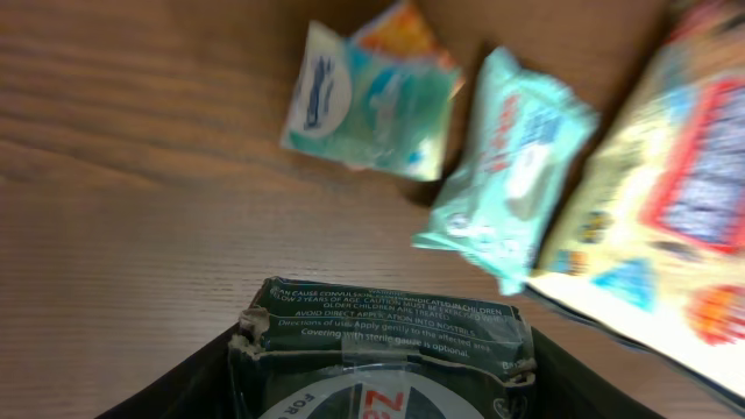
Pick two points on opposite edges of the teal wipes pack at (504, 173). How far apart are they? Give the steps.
Physical span ≈ 10.8 cm
Edge pixels: (466, 258), (548, 76)
Span in the image = sqrt((548 - 466)^2 + (258 - 76)^2) = 200 px
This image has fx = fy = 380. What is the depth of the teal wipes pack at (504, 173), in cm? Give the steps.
Depth = focal length * physical span / span in the image = 380 * 10.8 / 200 = 20.5 cm
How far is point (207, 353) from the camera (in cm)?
7.5
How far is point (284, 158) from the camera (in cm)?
21.2
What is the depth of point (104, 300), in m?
0.21
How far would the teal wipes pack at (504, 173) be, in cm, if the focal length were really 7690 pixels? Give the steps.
Depth = focal length * physical span / span in the image = 7690 * 10.8 / 200 = 415.3 cm
